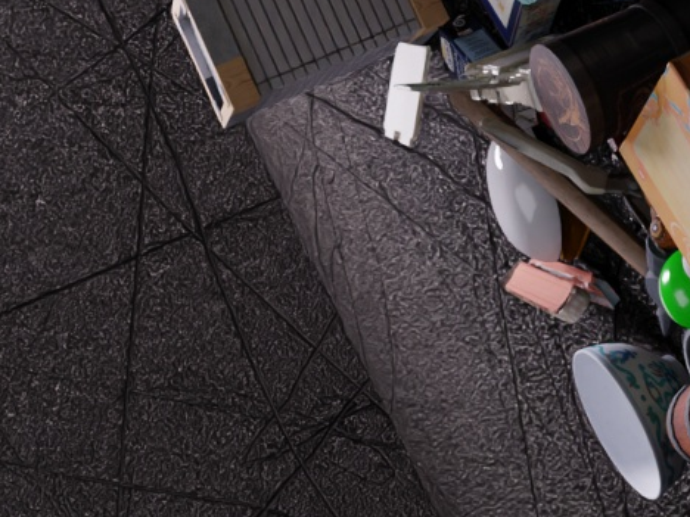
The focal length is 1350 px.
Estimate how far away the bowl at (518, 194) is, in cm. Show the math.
Edge pixels: (484, 170), (561, 253)
Actual size ≈ 11.2 cm
Apparent size = √((561 - 484)² + (253 - 170)²) = 113 px
Distance from the camera = focal length · actual size / apparent size = 1350 · 11.2 / 113 = 133.8 cm
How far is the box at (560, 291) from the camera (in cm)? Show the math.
Edge pixels: (519, 262), (611, 309)
Actual size ≈ 10.4 cm
Apparent size = √((611 - 519)² + (309 - 262)²) = 103 px
Distance from the camera = focal length · actual size / apparent size = 1350 · 10.4 / 103 = 136.3 cm
